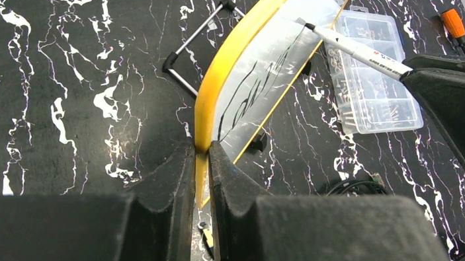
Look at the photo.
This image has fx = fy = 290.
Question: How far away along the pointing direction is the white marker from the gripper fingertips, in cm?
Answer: 6.1cm

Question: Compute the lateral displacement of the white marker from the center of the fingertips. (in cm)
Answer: 10.4cm right

